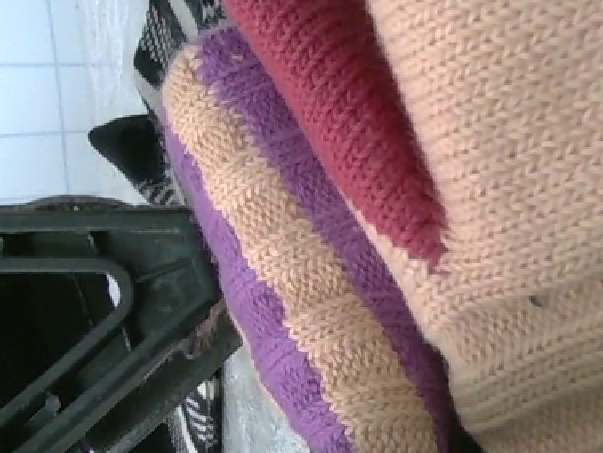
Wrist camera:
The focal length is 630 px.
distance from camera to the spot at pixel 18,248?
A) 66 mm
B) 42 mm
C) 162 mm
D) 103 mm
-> D)
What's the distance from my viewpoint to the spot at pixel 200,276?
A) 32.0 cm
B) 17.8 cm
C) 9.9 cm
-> C)
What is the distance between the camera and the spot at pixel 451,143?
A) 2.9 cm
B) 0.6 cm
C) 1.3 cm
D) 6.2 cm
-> D)
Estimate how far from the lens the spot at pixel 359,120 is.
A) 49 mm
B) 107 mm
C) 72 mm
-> C)
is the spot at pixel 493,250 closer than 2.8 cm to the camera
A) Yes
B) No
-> B)
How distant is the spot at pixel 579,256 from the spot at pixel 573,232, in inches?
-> 0.1 in
